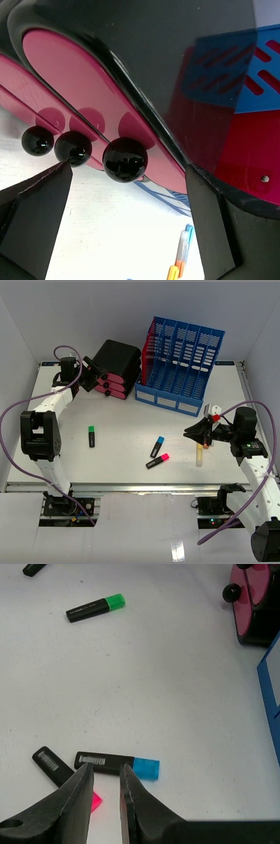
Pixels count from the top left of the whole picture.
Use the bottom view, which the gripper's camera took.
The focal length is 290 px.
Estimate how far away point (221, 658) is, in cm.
46.6
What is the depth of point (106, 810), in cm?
34.5
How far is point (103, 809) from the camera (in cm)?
34.5
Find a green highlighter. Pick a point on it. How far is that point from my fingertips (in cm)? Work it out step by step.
Where the fingertips would meet: at (106, 771), depth ≈ 14.9 cm
Green highlighter: at (96, 606), depth ≈ 49.9 cm
Forward = object depth - fingertip depth = 49.9 - 14.9 = 35.0 cm
Right of the fingertips ≈ -3.2 cm
Down from the fingertips ≈ -24.7 cm
Distance = √(forward² + right² + down²) = √(35.0² + (-3.2)² + (-24.7)²) = 43.0 cm
